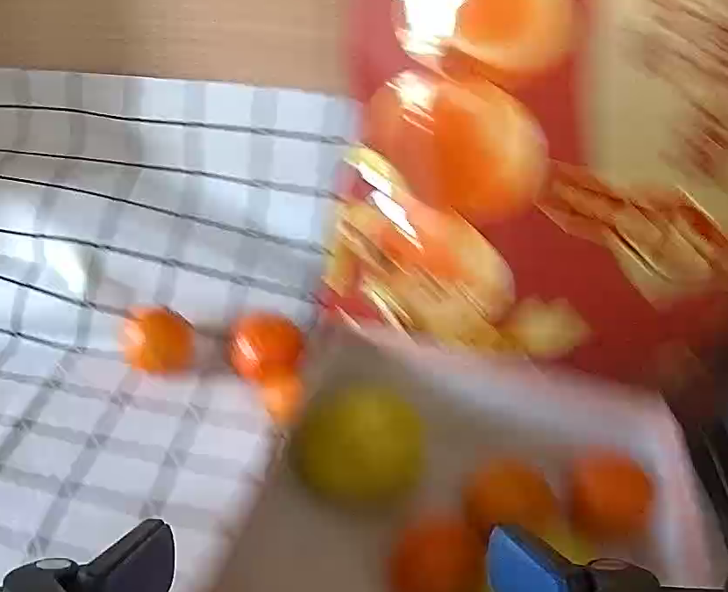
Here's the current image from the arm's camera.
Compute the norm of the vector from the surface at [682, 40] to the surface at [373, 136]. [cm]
roughly 17.0cm
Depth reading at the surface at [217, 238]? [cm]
Roughly 42.6cm from the viewpoint.
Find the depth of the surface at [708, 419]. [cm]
Looks like 35.1cm.
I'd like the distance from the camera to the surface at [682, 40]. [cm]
Depth: 26.1cm.
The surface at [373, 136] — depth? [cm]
It's roughly 35.0cm from the lens.
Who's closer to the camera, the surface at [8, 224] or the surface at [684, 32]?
The closer one is the surface at [684, 32].
